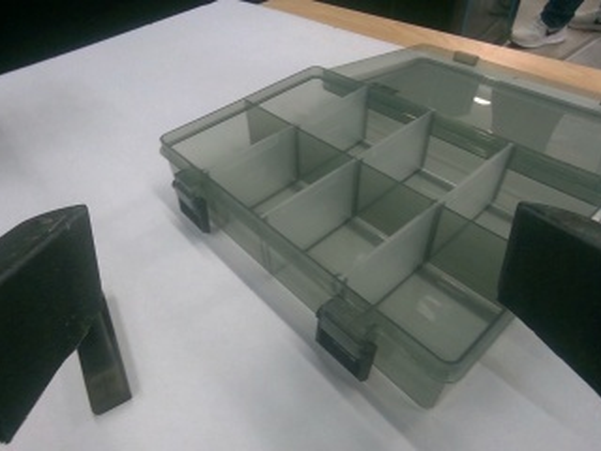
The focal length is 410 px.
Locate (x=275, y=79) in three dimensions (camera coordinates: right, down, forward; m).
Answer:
(-0.024, -0.133, 0.372)

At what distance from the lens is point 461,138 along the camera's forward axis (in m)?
0.237

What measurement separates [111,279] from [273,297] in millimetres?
89

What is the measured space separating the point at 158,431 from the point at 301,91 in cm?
22.8

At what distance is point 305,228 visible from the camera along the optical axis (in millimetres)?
213

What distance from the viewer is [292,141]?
0.244 meters

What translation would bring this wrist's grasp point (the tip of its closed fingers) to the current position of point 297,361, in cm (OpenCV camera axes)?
(-0.2, 5.0, 6.3)

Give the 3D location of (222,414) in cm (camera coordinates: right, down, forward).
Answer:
(-3.1, 7.5, 16.0)

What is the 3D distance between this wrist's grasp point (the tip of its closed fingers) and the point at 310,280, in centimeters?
6.2

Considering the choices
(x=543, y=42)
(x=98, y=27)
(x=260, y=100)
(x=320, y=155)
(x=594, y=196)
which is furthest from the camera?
(x=543, y=42)

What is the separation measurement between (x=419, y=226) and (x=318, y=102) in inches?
6.05

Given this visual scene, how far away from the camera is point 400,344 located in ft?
0.458

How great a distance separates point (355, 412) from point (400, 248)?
0.234 feet

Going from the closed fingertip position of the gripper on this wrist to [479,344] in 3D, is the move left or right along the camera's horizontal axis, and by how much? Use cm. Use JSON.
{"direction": "right", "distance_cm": 5.7}

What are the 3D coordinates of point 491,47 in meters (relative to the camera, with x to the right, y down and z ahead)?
(0.199, -0.187, 0.444)

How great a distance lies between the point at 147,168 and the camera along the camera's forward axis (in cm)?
28.3

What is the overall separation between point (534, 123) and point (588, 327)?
0.269 meters

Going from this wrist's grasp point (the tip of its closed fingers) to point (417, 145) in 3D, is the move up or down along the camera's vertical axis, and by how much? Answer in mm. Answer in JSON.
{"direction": "up", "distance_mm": 57}

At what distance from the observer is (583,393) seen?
0.165 meters

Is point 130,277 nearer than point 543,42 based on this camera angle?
Yes

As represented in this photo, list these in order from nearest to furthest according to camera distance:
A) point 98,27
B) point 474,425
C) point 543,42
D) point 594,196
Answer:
point 474,425 < point 594,196 < point 98,27 < point 543,42

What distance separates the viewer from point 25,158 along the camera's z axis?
30.1 centimetres

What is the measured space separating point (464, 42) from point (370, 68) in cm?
16.7

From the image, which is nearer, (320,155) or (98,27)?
(320,155)

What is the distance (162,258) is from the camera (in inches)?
8.70

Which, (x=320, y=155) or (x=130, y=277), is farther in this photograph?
(x=320, y=155)

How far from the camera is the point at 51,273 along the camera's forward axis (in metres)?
0.068
